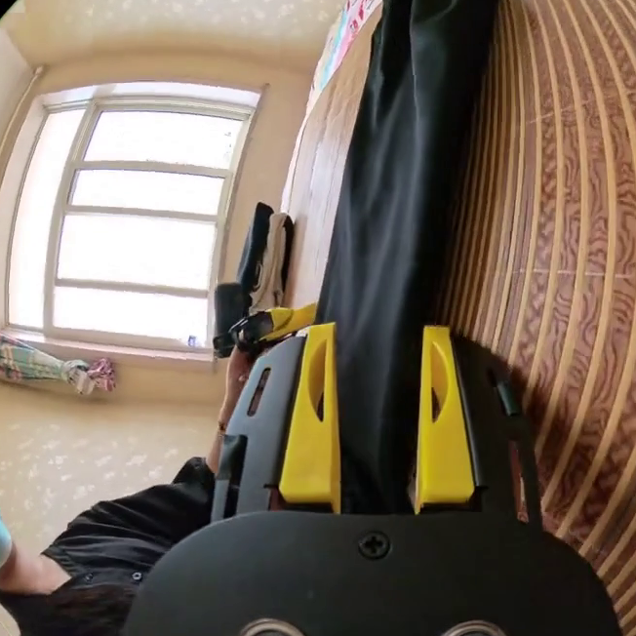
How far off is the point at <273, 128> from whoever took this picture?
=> approximately 158.9 cm
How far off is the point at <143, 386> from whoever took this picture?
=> approximately 175.1 cm
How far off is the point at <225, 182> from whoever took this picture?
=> approximately 177.8 cm
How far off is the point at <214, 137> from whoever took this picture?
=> approximately 174.7 cm
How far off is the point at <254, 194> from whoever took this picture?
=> approximately 166.1 cm
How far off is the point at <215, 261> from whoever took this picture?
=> approximately 178.6 cm
